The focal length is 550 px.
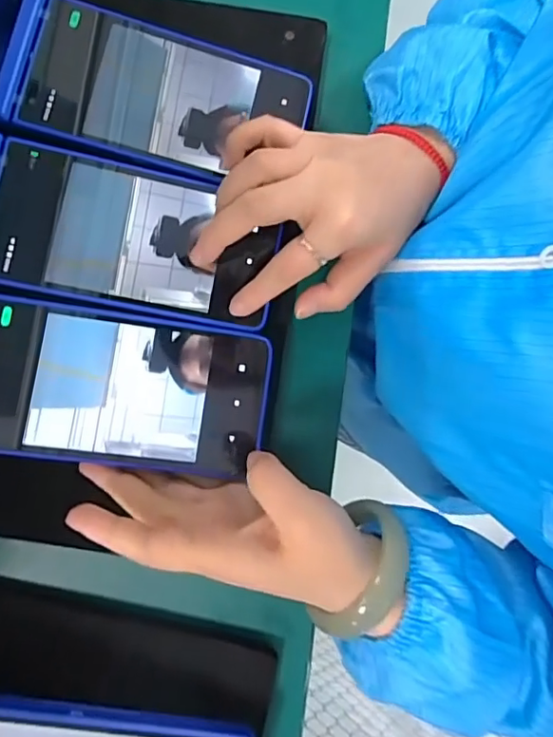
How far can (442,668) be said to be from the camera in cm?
30.5

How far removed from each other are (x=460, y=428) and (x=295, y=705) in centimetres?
19.1

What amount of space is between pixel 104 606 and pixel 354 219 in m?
0.263

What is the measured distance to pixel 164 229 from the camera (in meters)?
0.300

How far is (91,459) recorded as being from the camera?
0.980ft

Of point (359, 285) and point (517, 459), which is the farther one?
point (359, 285)

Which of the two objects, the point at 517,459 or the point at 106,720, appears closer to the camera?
the point at 517,459

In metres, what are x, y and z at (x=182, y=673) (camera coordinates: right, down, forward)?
(-0.054, 0.164, 0.343)

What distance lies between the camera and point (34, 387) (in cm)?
28.8

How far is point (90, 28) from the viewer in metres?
0.276

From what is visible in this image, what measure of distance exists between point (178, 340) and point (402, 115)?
18.2 cm

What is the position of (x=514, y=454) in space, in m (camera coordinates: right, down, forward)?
(0.109, 0.036, 0.273)

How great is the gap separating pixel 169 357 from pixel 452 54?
233 millimetres

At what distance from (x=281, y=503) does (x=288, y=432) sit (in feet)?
0.247

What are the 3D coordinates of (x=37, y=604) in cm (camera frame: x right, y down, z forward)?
(-13.9, 13.1, 34.0)

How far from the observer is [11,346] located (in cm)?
28.3

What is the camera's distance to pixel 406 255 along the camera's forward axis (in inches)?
12.03

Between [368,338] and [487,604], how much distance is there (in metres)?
0.178

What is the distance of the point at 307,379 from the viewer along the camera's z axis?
0.351 meters

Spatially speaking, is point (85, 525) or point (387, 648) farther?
point (387, 648)

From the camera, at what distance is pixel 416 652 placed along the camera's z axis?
30.7cm
